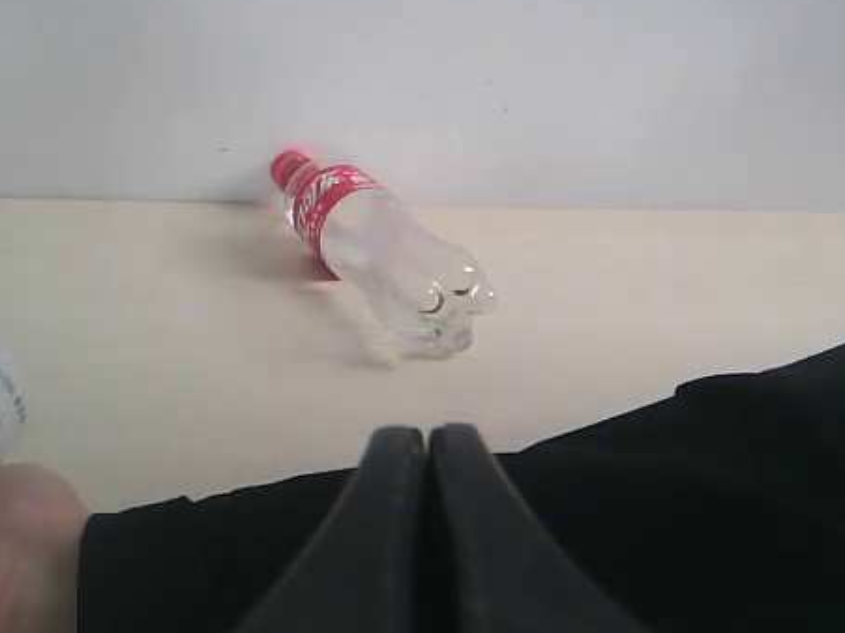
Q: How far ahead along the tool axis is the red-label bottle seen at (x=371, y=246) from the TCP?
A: ~16.7 inches
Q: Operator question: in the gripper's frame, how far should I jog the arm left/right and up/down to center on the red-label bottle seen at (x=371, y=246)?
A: left 0.9 inches, then down 5.0 inches
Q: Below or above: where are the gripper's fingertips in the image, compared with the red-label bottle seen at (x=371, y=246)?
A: below
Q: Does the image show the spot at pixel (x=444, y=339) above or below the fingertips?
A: above
